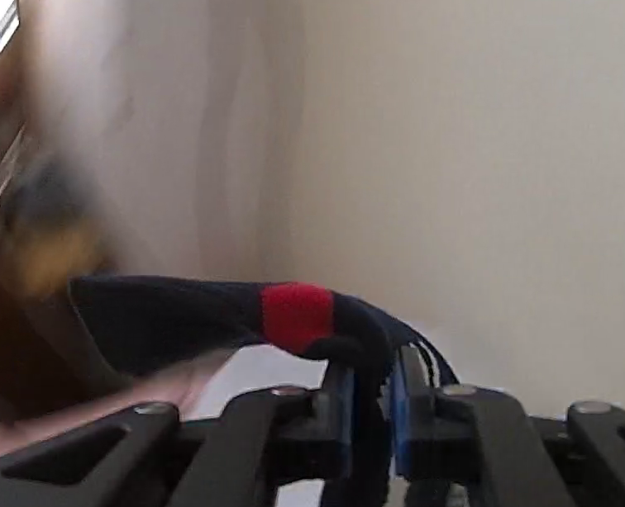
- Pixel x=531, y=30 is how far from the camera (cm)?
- 32.3 centimetres or so.
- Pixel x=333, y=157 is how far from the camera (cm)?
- 50.6 centimetres or so.
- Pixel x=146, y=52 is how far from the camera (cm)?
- 57.5 centimetres or so.
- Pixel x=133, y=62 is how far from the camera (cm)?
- 57.1 centimetres or so.
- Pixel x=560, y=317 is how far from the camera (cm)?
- 35.3 centimetres or so.
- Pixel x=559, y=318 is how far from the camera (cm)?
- 35.5 centimetres or so.
